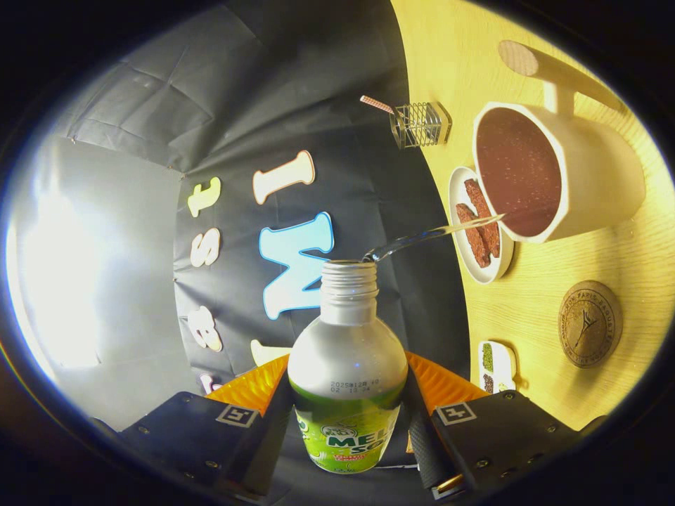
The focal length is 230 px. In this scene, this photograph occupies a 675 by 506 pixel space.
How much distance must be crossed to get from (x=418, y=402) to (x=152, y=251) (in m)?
1.48

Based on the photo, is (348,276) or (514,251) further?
(514,251)

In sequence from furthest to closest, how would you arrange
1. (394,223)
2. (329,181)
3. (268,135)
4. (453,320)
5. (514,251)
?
1. (268,135)
2. (329,181)
3. (394,223)
4. (453,320)
5. (514,251)

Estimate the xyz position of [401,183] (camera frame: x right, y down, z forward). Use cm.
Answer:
(18.1, -22.8, 61.3)

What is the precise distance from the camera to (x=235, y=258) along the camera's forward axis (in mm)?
791

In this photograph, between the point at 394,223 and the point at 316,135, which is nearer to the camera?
the point at 394,223

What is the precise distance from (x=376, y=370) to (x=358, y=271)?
52 mm

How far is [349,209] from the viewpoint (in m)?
0.65

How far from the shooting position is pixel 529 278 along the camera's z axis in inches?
7.41

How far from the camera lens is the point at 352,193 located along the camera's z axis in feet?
2.17

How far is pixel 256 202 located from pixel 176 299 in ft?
2.33

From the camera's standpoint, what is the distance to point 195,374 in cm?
82.6

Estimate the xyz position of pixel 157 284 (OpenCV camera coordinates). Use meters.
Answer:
(-1.094, 0.205, 1.071)

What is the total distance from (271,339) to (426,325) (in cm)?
47.2

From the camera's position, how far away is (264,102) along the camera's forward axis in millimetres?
708

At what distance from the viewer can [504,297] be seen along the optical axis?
24.9 centimetres

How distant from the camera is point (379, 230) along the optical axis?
2.001 ft
